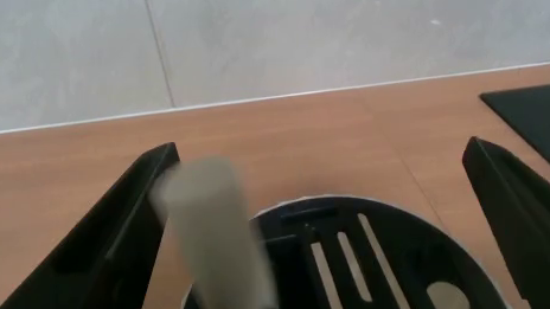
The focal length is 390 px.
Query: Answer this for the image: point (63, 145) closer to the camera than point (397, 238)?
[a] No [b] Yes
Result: [a]
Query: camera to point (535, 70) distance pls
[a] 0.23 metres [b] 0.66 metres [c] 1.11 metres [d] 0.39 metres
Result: [b]
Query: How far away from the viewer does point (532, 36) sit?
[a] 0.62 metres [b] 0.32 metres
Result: [a]
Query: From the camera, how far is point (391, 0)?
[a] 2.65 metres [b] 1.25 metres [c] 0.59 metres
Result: [c]
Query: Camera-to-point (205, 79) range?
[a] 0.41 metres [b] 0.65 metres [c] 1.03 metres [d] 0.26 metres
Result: [b]
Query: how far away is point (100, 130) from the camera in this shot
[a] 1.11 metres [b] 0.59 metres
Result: [b]
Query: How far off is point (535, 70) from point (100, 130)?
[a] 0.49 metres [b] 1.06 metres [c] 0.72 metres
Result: [c]
